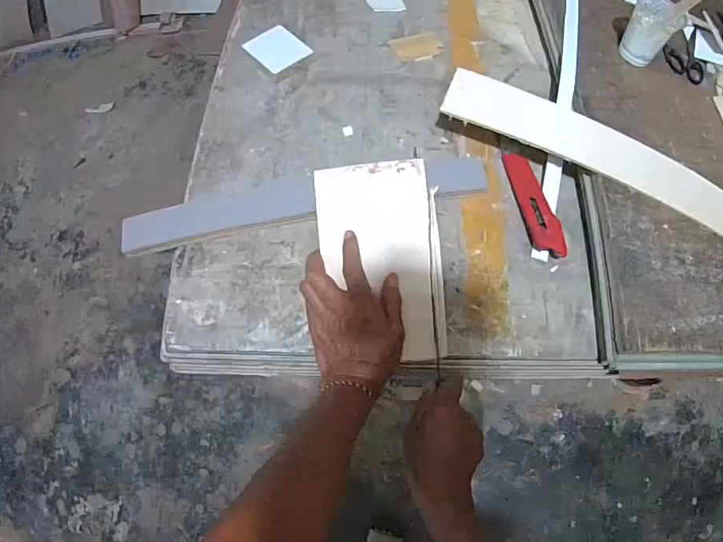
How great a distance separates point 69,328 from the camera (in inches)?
49.97

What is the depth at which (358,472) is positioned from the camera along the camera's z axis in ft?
3.81

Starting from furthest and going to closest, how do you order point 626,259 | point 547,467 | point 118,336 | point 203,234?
point 118,336
point 547,467
point 203,234
point 626,259

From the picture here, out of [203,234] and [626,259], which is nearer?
[626,259]

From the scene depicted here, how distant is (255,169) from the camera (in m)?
0.52

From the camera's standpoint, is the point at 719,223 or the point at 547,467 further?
the point at 547,467

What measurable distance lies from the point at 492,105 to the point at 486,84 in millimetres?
31

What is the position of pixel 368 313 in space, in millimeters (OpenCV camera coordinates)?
(6, 37, 416)

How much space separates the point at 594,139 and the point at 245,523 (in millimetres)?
484

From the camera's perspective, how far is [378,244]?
43.5cm

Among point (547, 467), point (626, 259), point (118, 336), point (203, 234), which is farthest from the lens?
point (118, 336)

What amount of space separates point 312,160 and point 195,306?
7.83 inches

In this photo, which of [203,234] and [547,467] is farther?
[547,467]

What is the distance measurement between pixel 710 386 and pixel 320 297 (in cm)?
134.3

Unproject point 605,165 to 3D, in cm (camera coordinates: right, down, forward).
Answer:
(25.0, -11.8, 45.5)

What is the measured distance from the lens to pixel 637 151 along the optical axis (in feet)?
1.53

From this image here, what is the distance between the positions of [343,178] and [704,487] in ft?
4.49

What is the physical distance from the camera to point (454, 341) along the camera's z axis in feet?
1.47

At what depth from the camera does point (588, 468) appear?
110.5cm

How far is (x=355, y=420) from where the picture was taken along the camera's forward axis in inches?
14.44

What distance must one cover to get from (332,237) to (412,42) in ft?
1.06

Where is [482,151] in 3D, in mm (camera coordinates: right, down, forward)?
(133, -137, 526)

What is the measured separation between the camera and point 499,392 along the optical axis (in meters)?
1.17
